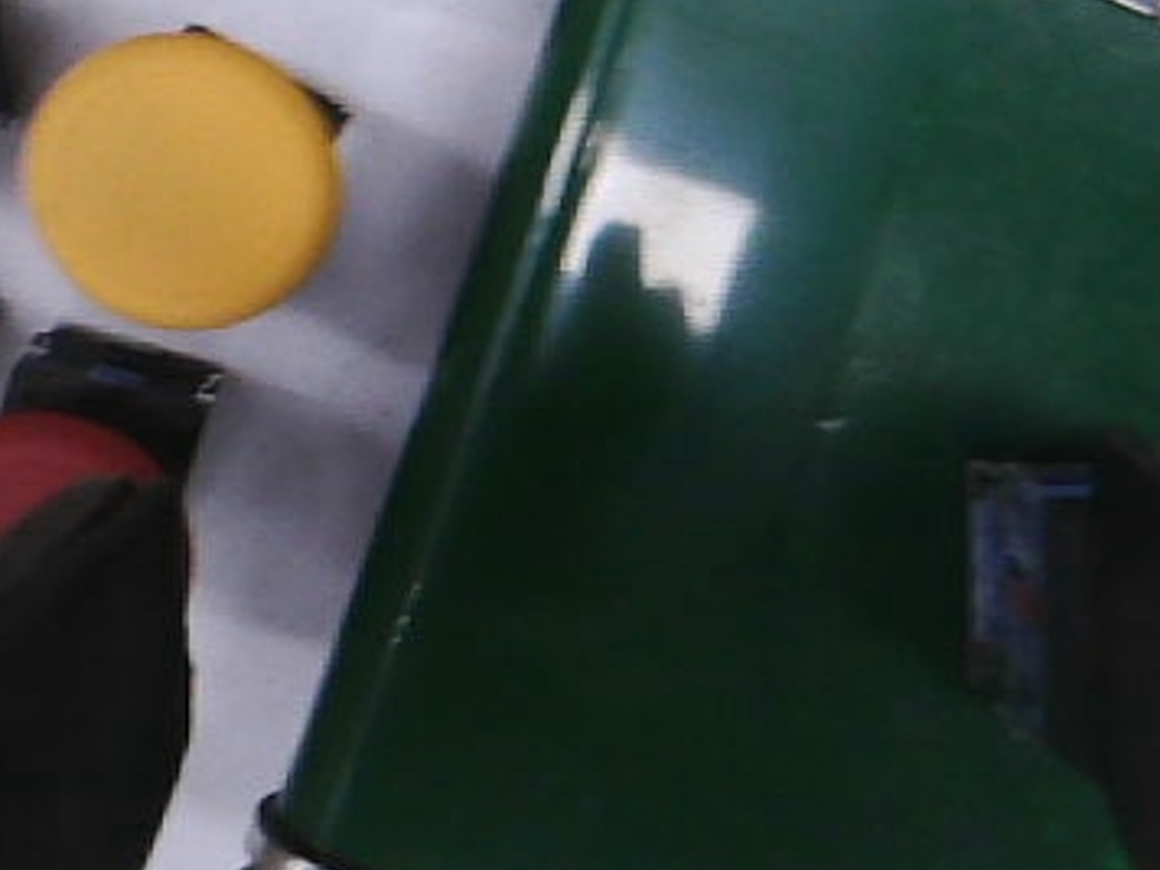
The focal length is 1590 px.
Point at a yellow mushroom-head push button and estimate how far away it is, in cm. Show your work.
Location: (180, 154)
Endpoints: (27, 180), (340, 180)
Apparent span = 340 − 27 = 313 px
Real span ≈ 3.8 cm
Depth = focal length × real span ÷ apparent span = 1590 × 3.8 ÷ 313 = 19.3 cm
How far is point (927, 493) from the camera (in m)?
0.227
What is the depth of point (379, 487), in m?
0.280
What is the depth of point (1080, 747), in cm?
11.7
